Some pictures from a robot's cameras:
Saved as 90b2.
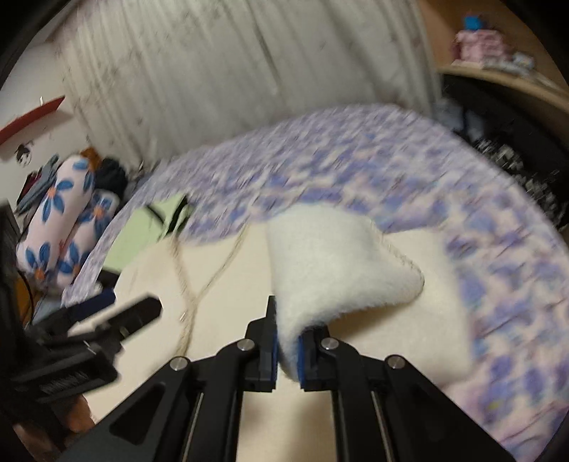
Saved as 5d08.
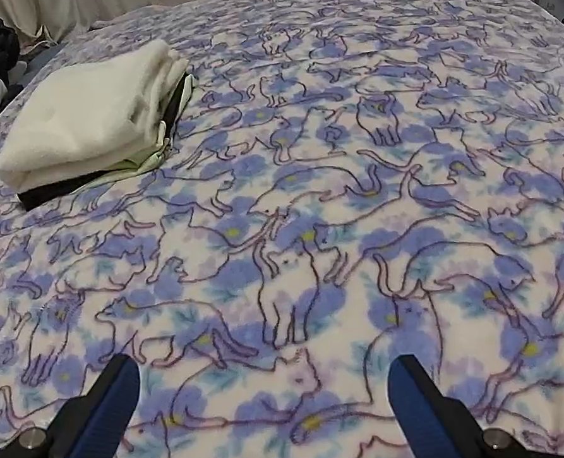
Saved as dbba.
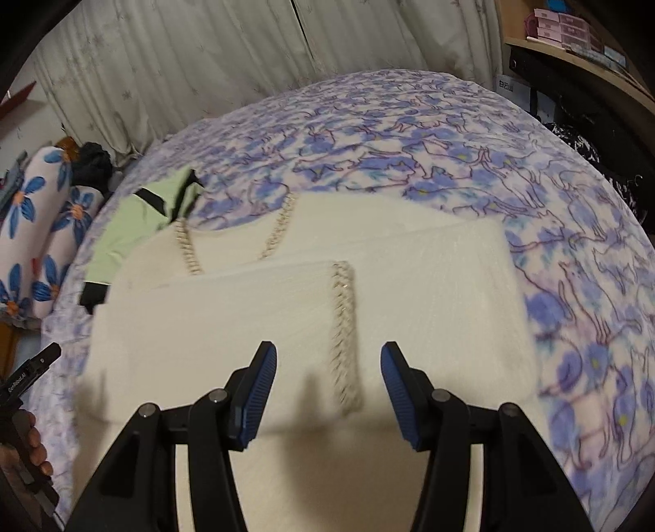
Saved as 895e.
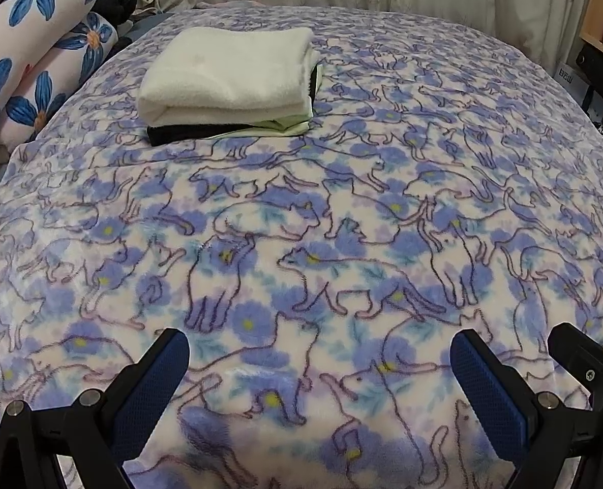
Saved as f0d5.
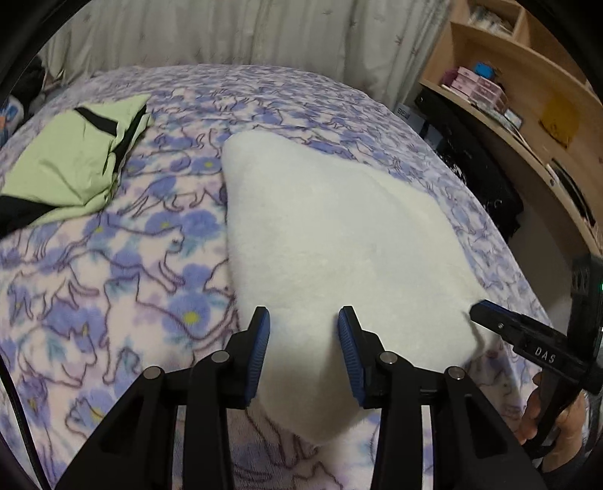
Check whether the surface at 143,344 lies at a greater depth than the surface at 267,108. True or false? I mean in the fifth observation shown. false
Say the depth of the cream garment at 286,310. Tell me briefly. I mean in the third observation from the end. The camera is 219 mm from the cream garment at 286,310.
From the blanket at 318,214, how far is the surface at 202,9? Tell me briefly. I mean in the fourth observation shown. Best guess: 1232 mm.
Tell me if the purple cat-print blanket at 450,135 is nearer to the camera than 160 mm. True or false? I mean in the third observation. false
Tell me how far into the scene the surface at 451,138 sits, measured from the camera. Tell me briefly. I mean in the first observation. About 451 mm from the camera.
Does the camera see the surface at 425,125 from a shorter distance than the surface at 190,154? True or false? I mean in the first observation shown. true
